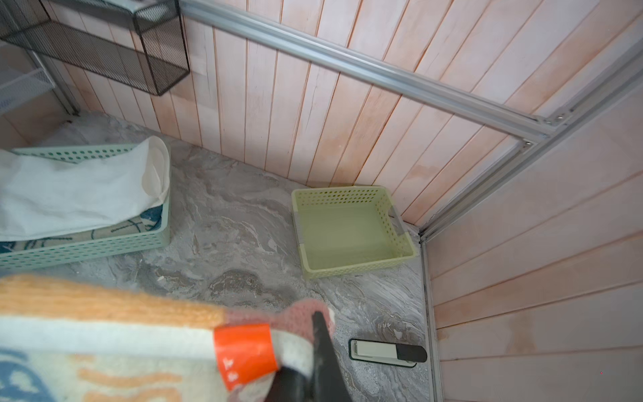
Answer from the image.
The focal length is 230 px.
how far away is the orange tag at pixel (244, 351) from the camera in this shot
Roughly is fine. The depth is 6cm.
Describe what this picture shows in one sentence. A gripper holds a colorful patterned cloth with an orange tag above a gray marbled surface, where there is an empty yellow-green basket and another basket holding folded cloths, including a white one.
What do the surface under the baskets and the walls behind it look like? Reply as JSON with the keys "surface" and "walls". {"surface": "gray with a swirling marble pattern", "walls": "pale pinkish wood-look planks"}
